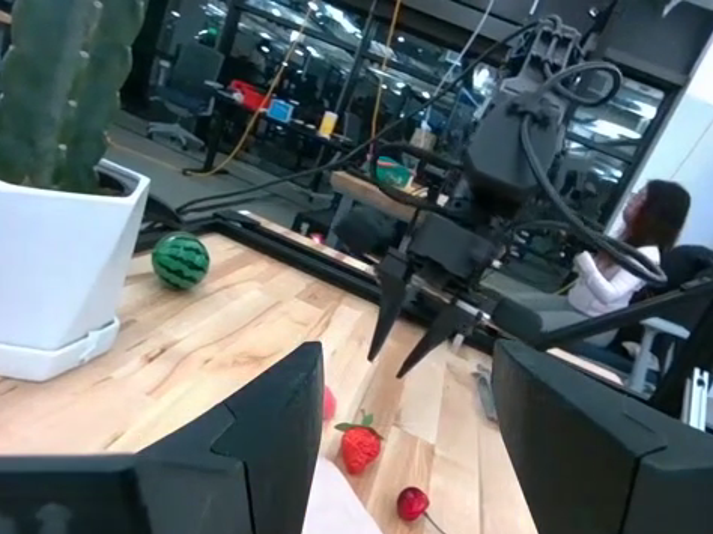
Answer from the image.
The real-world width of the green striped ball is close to 0.062 m.
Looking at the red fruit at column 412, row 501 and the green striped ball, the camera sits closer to the red fruit.
